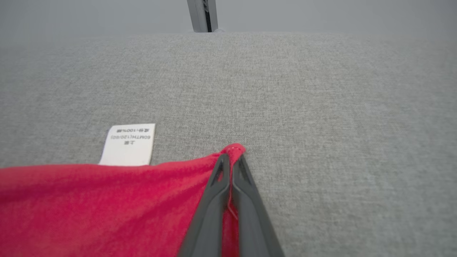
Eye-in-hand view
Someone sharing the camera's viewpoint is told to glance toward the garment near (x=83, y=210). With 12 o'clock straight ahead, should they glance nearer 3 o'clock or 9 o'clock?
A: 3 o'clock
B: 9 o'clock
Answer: B
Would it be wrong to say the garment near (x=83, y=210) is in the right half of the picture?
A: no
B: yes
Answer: B
